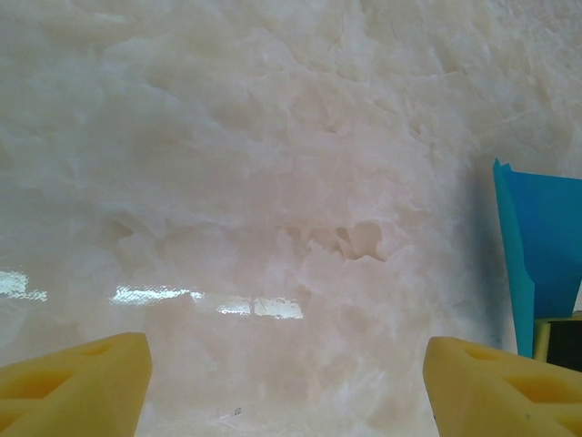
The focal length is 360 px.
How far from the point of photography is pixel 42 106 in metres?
0.160

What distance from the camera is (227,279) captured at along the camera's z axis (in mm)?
192

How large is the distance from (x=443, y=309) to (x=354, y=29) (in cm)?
22.0

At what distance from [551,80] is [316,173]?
36.6 centimetres

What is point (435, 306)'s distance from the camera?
26.7cm

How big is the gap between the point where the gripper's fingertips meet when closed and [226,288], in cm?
10.3

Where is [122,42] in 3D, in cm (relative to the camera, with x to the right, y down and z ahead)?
(-8.3, -9.1, 18.1)

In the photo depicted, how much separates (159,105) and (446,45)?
0.876 feet

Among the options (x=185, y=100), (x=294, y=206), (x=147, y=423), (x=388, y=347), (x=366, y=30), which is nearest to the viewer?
(x=147, y=423)

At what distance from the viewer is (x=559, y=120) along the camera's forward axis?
1.341 feet

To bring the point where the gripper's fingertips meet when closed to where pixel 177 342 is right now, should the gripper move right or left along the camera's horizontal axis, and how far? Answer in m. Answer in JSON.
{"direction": "left", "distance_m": 0.054}

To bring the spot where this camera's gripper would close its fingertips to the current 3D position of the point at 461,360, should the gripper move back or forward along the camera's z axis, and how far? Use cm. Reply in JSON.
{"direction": "back", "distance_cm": 1.7}

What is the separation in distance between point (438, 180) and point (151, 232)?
0.223 meters

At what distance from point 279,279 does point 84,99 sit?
136 millimetres

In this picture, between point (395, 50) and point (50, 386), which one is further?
point (395, 50)

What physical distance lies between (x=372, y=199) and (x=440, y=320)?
0.353ft

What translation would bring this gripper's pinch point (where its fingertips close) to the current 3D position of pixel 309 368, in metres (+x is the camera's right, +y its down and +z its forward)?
(0.014, 0.052, 0.116)

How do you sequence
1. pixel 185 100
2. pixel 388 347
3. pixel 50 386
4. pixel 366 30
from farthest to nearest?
pixel 366 30
pixel 388 347
pixel 185 100
pixel 50 386

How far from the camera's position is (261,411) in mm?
192

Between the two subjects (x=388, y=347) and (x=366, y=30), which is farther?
(x=366, y=30)

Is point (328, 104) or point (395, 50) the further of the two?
point (395, 50)

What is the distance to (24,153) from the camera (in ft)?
0.507

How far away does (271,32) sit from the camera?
226mm

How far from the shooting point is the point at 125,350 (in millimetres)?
81

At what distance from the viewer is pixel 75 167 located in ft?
0.537

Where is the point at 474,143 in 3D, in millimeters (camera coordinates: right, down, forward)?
(170, -70, 319)

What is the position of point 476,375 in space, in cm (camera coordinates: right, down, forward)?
(3.8, 3.1, 7.1)
